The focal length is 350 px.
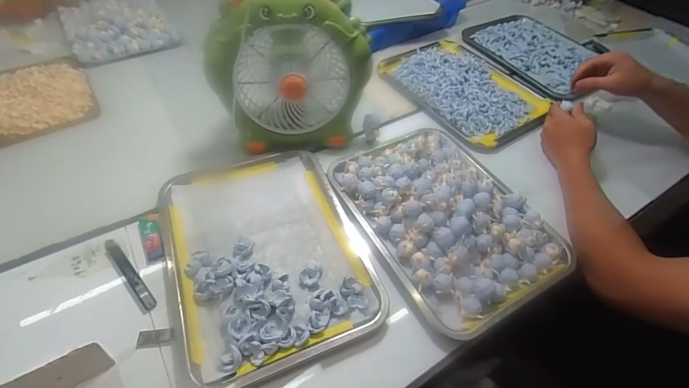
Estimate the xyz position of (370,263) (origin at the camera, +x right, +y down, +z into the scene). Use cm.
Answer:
(3.9, 10.2, 51.1)

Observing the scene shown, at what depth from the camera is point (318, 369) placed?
424mm

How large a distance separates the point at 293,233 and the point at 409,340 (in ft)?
0.741

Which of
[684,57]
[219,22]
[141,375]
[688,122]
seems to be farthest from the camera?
[684,57]

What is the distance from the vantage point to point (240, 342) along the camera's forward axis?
1.372ft

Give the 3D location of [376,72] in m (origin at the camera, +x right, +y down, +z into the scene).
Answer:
(0.078, -0.291, 0.834)

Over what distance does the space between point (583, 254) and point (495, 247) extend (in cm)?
16.0

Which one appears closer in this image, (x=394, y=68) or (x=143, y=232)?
(x=143, y=232)

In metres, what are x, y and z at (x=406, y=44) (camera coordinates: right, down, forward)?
(0.161, -0.387, 0.905)

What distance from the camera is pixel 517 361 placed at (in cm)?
55.1

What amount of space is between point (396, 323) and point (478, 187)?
0.876 feet

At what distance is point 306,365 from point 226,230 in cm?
23.5

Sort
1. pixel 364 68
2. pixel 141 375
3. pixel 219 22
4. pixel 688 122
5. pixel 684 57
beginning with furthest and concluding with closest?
pixel 684 57
pixel 688 122
pixel 364 68
pixel 219 22
pixel 141 375

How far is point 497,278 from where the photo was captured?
49.2 centimetres

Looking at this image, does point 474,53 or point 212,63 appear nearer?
point 212,63

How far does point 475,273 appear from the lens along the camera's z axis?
0.490m

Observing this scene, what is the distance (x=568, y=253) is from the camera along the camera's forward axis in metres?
0.516

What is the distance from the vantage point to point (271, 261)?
1.655 feet

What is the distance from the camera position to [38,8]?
3.340 feet

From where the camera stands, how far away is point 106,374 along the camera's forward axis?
40.2 centimetres

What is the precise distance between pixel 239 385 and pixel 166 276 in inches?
7.39

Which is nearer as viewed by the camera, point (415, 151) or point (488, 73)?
point (415, 151)

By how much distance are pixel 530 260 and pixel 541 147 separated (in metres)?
0.260
